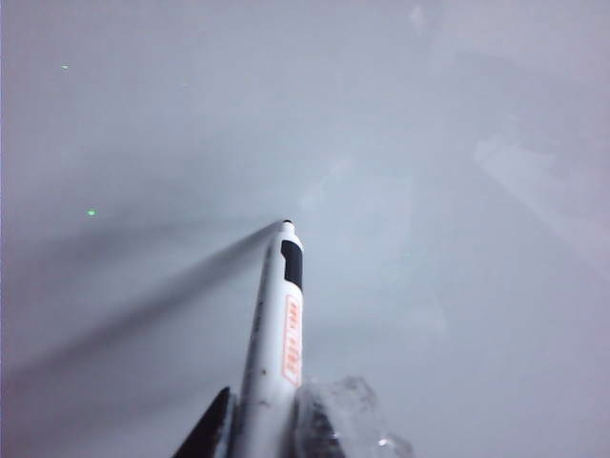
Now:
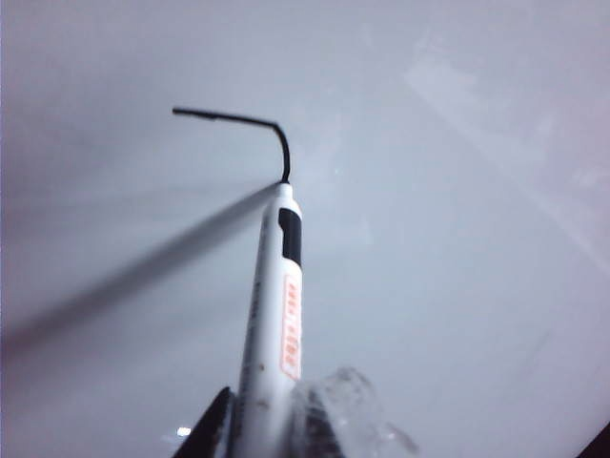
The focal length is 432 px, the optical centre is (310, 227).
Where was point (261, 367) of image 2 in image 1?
moved
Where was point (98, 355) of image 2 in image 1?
hidden
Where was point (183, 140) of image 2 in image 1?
hidden
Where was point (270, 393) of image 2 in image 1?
moved
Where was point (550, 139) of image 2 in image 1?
out of view
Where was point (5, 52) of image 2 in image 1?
[174, 190]
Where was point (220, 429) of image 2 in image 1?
on the gripper
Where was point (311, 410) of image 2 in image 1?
on the gripper
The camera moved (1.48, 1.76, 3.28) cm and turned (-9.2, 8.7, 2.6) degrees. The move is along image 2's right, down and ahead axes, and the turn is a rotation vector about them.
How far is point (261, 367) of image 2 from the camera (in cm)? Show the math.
Match in image 1: it moved, so can't triangulate
Depth ≈ 10.0 cm
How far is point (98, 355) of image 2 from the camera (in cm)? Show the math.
Match in image 1: hidden, so can't triangulate
Depth ≈ 23.5 cm
